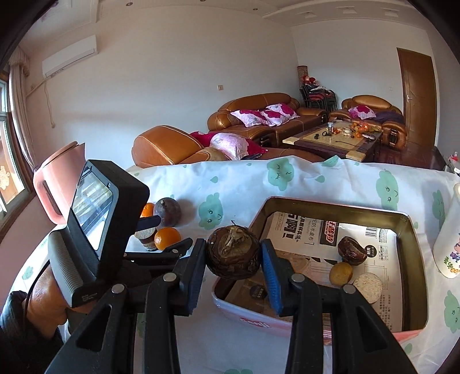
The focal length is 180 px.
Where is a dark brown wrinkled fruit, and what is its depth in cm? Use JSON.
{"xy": [233, 253], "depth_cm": 10.3}
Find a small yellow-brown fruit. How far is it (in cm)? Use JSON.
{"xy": [341, 272], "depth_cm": 13.9}
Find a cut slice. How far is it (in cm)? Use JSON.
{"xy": [368, 283], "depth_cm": 11.0}
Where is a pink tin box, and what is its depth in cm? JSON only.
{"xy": [259, 319], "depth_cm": 11.1}
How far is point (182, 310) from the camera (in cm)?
6.1
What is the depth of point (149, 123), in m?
2.033
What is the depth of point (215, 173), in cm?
30.3
